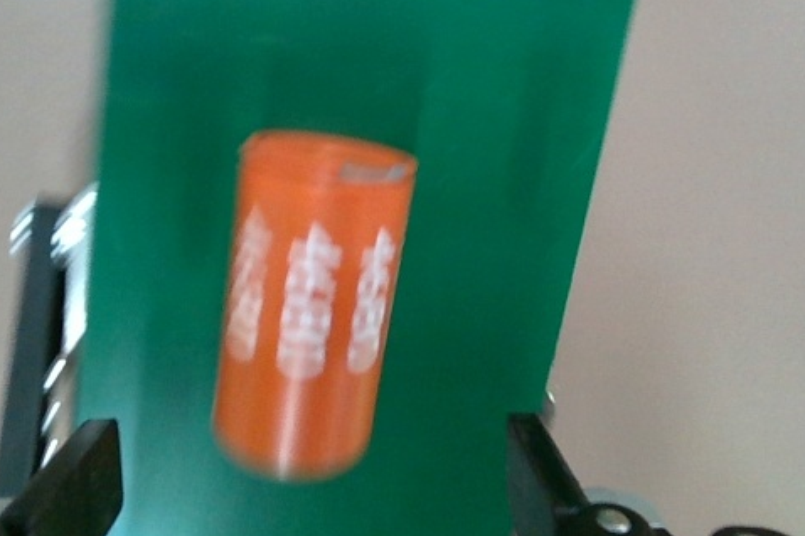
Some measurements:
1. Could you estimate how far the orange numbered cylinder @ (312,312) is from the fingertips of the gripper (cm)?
3.1 cm.
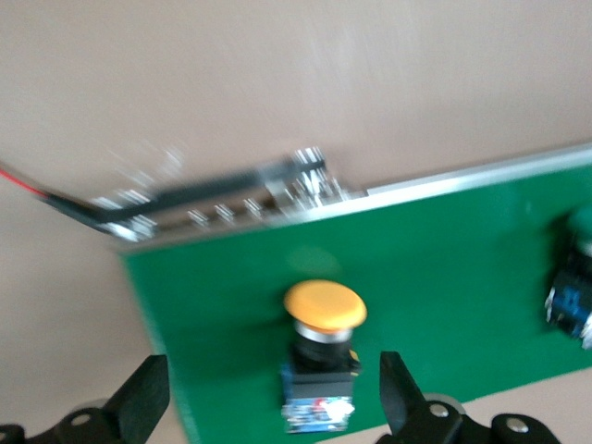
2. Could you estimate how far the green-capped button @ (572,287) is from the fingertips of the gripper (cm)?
18.3 cm.
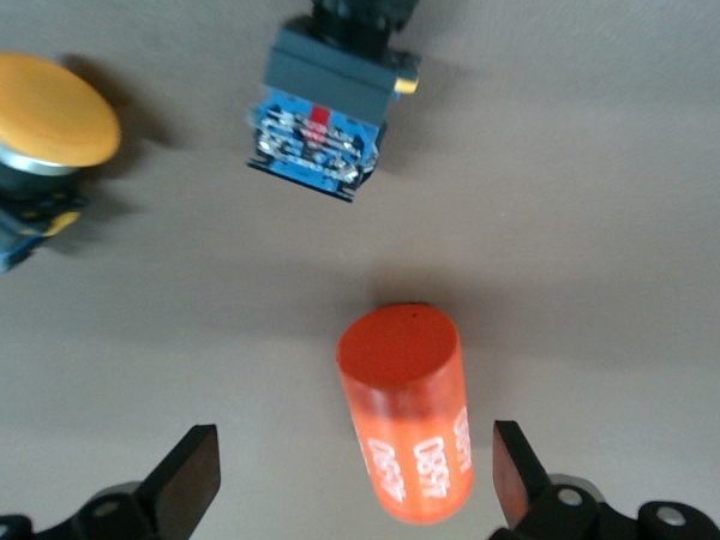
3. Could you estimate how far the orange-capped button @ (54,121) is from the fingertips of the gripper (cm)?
13.8 cm.
